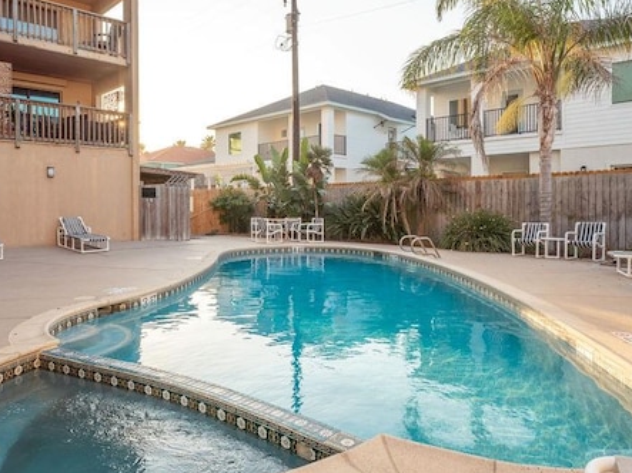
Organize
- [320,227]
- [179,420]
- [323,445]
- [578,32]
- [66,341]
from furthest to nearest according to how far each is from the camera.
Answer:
[320,227] > [578,32] > [66,341] > [179,420] > [323,445]

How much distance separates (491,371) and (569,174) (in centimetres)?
953

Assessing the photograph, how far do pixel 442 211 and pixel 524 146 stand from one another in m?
5.96

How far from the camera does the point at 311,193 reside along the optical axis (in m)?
17.8

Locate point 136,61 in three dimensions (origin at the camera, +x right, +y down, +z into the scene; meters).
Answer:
(-5.50, -5.36, 15.05)

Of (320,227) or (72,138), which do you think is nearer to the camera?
(72,138)

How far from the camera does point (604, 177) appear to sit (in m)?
12.3

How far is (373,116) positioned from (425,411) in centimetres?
2539

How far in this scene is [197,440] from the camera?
12.1ft

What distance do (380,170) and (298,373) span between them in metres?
11.1

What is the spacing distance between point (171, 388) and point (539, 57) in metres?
11.2

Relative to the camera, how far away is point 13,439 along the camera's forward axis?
12.0 ft

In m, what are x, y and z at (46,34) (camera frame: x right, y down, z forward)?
(-7.63, -5.72, 13.86)

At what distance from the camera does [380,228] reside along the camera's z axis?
16368 millimetres

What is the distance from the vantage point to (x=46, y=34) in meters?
13.9

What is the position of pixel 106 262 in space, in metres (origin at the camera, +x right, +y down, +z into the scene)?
(-4.49, 0.55, 10.72)

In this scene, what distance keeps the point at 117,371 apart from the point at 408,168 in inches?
477

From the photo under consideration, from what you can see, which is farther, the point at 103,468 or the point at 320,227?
the point at 320,227

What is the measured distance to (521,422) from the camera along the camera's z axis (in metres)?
4.09

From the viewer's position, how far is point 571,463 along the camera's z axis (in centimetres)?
346

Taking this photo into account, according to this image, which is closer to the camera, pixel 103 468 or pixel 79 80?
pixel 103 468

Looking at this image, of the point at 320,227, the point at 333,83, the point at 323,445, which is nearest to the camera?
the point at 323,445

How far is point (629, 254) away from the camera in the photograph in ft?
28.2
